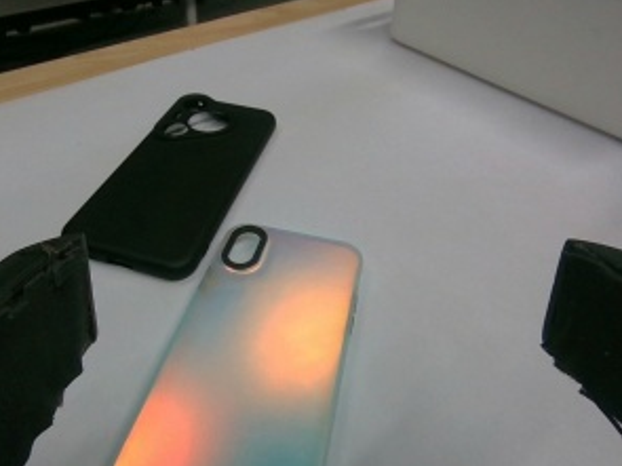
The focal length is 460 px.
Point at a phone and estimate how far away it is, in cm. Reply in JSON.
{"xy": [230, 431], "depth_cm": 17.8}
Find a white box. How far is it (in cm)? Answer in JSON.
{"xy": [604, 49], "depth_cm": 32.1}
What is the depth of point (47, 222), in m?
0.259
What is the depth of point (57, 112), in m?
0.342
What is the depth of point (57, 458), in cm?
17.1
